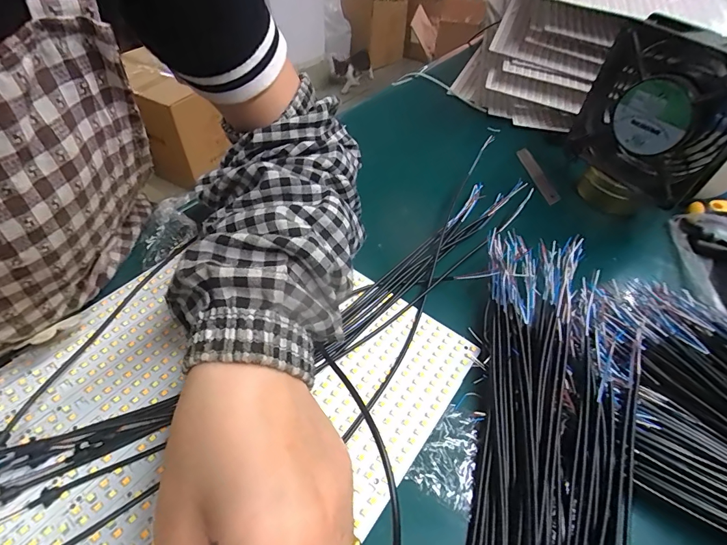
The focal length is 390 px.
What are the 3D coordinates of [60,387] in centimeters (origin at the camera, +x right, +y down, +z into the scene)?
(-18.5, 7.0, 23.7)

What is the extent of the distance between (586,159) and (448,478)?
0.343m

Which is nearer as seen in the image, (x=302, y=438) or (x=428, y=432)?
(x=302, y=438)

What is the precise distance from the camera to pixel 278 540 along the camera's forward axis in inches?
5.44

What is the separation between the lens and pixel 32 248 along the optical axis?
0.596ft

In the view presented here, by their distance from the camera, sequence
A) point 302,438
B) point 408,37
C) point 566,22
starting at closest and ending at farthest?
point 302,438 → point 566,22 → point 408,37

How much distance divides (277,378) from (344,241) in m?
0.099

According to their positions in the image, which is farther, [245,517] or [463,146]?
[463,146]

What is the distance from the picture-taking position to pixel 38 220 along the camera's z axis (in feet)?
0.585

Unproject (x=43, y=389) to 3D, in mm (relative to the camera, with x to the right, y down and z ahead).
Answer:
(-193, 71, 235)

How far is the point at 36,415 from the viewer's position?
22.5 cm

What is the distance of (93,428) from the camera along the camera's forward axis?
216 mm

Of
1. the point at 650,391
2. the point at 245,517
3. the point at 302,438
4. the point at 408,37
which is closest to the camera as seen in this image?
the point at 245,517

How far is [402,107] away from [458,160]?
0.166m

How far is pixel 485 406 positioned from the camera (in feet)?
0.793

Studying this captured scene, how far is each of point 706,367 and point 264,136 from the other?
0.312 metres

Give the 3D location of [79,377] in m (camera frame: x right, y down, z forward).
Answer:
(-0.177, 0.065, 0.241)

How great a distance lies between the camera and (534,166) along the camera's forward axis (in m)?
0.434

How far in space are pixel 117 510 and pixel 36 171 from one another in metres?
0.169

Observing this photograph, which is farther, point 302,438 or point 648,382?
point 648,382

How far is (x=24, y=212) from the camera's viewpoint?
0.172 m

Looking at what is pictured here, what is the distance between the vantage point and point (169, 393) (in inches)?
9.40

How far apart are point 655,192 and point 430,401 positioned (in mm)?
284
